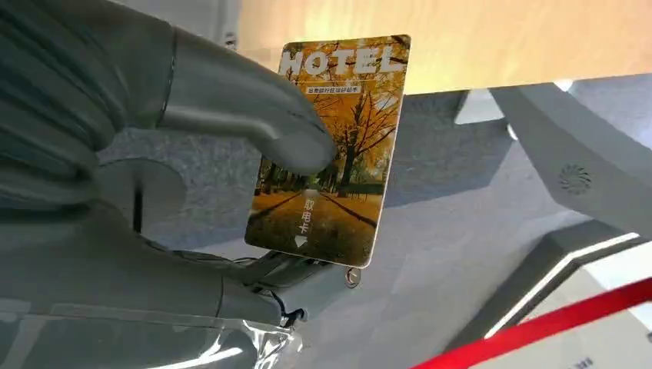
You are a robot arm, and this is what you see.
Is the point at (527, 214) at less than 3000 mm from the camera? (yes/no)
yes
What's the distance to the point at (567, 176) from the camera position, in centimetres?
98.3
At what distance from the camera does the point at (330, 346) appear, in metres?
2.502
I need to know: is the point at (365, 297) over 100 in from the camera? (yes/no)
no
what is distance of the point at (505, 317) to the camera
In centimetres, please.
308.9
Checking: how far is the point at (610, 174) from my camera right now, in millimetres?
879
